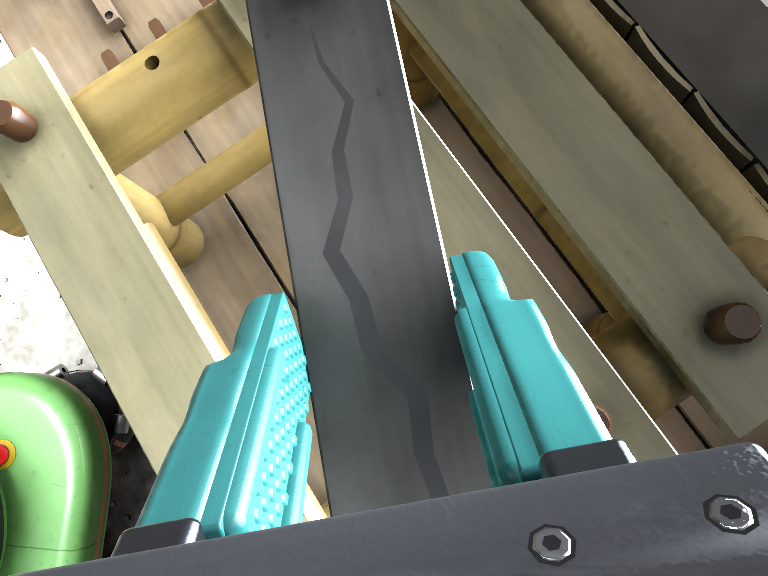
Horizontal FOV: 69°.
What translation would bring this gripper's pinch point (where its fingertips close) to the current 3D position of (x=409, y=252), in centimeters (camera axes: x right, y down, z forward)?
(0.9, -1.8, 0.2)

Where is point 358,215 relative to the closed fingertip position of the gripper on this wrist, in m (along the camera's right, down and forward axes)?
(-0.005, -0.029, 0.006)

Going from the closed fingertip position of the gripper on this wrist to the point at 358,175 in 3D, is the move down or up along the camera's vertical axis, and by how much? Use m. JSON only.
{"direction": "up", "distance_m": 0.041}

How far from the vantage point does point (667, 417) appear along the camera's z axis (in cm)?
37.4

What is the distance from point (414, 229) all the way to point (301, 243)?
0.032 metres

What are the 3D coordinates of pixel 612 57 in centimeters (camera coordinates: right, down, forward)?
(16.9, -17.0, 41.4)

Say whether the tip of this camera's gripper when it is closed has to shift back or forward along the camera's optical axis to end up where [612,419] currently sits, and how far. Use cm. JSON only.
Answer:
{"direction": "forward", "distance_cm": 5.5}

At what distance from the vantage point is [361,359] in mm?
152

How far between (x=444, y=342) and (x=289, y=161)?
69 millimetres

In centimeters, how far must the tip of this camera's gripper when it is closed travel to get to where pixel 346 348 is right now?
1.2

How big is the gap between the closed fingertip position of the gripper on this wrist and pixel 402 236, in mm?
24

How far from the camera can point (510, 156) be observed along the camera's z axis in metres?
0.235

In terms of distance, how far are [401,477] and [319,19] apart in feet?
0.447

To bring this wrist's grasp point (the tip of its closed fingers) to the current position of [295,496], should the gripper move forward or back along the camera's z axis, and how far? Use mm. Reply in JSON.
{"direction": "back", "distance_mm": 39}

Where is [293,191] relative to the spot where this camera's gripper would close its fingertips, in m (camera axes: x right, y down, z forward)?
(-0.024, -0.036, 0.009)

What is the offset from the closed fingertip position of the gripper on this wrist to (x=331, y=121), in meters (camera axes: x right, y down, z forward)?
(-0.014, -0.057, 0.012)

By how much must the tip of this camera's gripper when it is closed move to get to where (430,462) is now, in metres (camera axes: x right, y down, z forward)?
(0.014, 0.037, -0.008)

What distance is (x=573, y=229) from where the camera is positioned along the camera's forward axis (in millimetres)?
223

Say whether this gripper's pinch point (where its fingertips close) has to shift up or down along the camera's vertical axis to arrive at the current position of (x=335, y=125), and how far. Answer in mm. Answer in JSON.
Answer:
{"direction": "up", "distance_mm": 56}

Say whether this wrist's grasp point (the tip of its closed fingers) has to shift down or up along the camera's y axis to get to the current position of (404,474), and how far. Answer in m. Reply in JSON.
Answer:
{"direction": "down", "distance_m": 0.040}
